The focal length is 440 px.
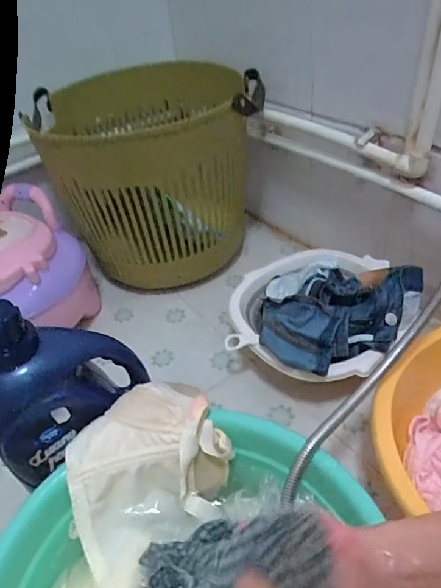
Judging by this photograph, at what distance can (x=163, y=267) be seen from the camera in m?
0.83

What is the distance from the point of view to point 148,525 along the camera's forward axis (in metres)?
0.50

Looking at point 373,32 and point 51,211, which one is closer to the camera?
point 373,32

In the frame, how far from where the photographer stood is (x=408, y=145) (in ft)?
2.17

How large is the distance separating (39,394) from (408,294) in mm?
515

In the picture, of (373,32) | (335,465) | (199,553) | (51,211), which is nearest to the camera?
(199,553)

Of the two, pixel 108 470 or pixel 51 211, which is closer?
pixel 108 470

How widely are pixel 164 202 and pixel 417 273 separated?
0.42m

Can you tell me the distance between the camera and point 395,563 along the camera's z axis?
28.8 centimetres

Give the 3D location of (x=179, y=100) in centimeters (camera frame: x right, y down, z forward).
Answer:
(-9.1, -43.4, 97.9)

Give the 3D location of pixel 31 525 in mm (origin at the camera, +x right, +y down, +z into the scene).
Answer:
(-191, 234, 442)

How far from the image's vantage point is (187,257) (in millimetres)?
828

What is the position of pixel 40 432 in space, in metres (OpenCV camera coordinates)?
(-0.206, 0.158, 0.500)

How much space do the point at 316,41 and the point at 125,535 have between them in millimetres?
723

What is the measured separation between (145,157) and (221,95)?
0.36 meters

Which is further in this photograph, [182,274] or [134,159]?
[182,274]

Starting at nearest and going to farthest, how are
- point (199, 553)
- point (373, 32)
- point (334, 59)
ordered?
1. point (199, 553)
2. point (373, 32)
3. point (334, 59)

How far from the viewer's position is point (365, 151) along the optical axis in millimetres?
686

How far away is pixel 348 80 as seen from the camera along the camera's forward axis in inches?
28.14

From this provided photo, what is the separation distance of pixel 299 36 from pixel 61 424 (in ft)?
2.18

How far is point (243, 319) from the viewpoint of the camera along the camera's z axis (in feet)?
2.33

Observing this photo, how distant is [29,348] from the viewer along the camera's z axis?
0.48 meters

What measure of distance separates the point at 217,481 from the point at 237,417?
0.08 metres
